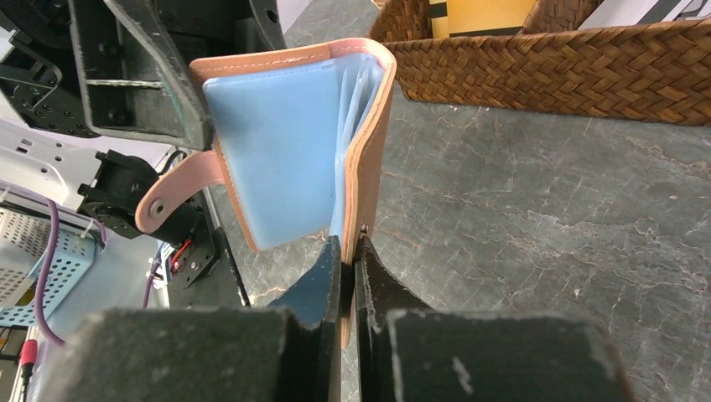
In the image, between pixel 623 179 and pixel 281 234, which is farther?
pixel 623 179

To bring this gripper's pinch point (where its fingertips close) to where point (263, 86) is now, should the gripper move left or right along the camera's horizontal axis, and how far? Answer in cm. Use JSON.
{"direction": "left", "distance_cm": 3.4}

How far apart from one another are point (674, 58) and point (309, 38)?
0.51 metres

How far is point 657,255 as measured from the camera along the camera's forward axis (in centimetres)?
19.7

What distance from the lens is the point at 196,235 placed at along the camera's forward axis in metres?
0.50

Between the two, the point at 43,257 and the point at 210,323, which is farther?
the point at 43,257

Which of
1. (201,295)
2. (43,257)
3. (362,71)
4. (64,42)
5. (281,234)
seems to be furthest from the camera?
(43,257)

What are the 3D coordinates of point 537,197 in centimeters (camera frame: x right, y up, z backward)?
(12.8, 0.3, -25.1)

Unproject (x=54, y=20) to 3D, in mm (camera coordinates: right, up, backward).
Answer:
(-183, 111, -219)

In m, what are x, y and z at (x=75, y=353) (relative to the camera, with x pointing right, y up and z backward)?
(-0.025, -0.013, -0.032)

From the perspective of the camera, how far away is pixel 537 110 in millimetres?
274

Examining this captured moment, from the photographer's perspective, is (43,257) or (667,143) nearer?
(667,143)

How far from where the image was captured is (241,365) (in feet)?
0.10

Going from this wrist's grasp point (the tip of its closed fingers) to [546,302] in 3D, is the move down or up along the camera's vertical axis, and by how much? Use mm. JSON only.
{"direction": "down", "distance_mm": 45}

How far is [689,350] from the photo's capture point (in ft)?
0.57

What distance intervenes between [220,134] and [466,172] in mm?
207

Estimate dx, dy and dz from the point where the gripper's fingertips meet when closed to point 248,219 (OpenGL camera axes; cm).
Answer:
(-4.9, 0.9, -2.4)

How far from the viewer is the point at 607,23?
0.832ft

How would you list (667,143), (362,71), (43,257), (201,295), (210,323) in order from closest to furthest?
(210,323) < (362,71) < (667,143) < (201,295) < (43,257)

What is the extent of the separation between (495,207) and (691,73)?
127 millimetres

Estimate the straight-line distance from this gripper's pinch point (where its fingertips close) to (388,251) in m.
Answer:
0.16

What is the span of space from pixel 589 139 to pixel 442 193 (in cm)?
10.9

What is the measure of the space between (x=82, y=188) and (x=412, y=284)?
37.2cm

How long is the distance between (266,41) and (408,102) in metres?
0.22

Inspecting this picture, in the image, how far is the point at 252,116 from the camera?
14.8 cm

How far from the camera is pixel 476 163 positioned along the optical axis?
0.29 m

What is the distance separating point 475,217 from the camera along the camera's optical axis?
0.896 ft
